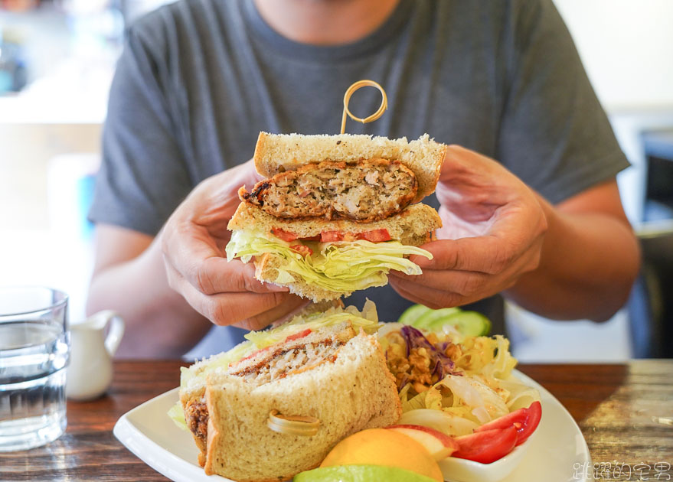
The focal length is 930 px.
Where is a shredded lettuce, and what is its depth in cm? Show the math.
Position in the image: (329, 260)
Endpoints: (225, 249), (419, 268)
Size in the image = √((419 - 225)² + (268 - 249)²) = 195 px
True size ≈ 11.0 cm
Depth = focal length · true size / size in the image = 930 · 11.0 / 195 = 52.5 cm
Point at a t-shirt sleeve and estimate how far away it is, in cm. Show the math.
Position in the image: (139, 147)
Endpoints: (139, 35), (139, 231)
Size in the image = 231 - 35 = 196 px
True size ≈ 16.7 cm
Depth = focal length · true size / size in the image = 930 · 16.7 / 196 = 79.2 cm
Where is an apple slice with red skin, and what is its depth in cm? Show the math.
Position in the image: (429, 439)
Endpoints: (386, 427), (455, 451)
Size in the image = √((455 - 386)² + (451 - 427)²) = 73 px
True size ≈ 3.7 cm
Depth = focal length · true size / size in the image = 930 · 3.7 / 73 = 47.1 cm
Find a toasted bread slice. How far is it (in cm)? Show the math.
Position in the image: (351, 152)
Endpoints: (256, 148), (442, 160)
Size in the image = √((442 - 256)² + (160 - 148)²) = 186 px
True size ≈ 10.8 cm
Depth = focal length · true size / size in the image = 930 · 10.8 / 186 = 54.0 cm
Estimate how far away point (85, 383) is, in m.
0.608
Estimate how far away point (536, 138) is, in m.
0.797
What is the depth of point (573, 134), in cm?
78.1
